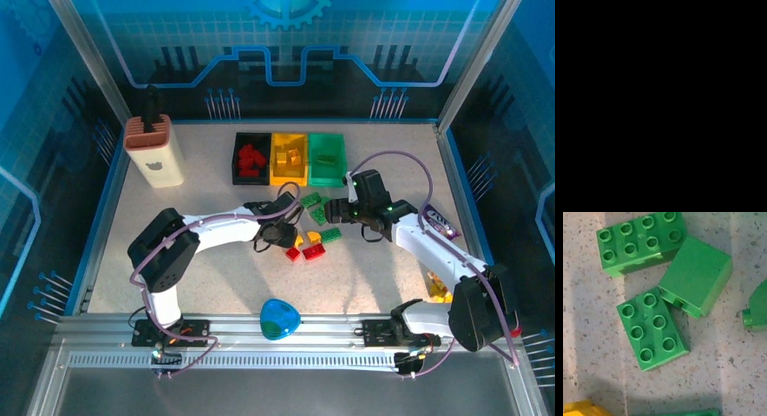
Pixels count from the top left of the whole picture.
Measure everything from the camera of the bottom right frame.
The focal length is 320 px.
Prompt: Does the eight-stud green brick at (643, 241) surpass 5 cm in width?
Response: no

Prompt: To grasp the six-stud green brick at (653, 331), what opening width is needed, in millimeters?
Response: 31

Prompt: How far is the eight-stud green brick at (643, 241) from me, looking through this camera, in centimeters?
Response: 22

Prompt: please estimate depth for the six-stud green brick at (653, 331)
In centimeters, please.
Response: 20

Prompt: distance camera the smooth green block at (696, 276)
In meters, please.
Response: 0.19

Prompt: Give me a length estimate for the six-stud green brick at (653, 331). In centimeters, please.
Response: 5

